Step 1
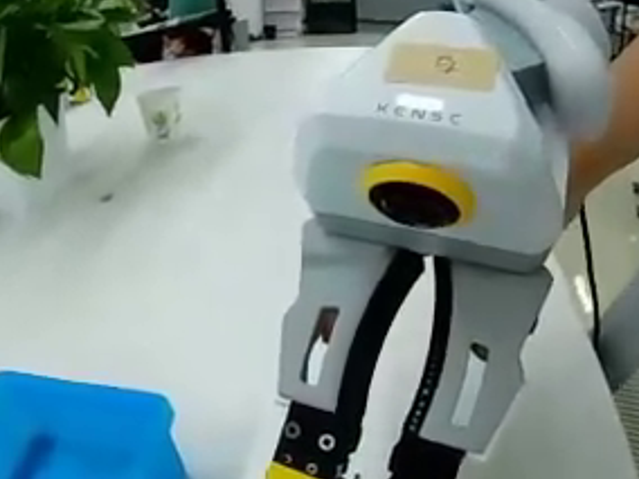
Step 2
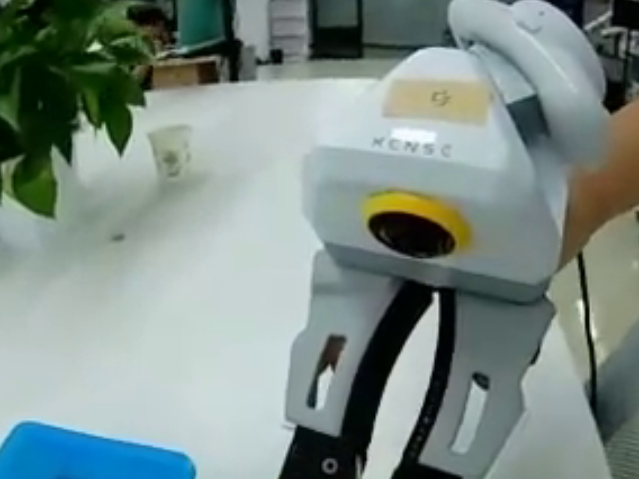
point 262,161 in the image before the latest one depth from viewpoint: 0.601 meters
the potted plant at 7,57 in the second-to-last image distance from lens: 0.368 meters
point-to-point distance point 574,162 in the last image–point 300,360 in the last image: 0.111 meters
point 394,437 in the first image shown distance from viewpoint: 0.239 meters
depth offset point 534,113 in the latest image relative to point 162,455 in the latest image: -0.101 meters
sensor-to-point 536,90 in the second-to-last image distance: 0.109 meters
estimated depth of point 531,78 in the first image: 0.106 meters
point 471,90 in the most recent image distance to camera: 0.109 meters
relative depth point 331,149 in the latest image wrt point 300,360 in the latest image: -0.051 meters
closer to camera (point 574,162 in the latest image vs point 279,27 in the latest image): point 574,162 in the latest image
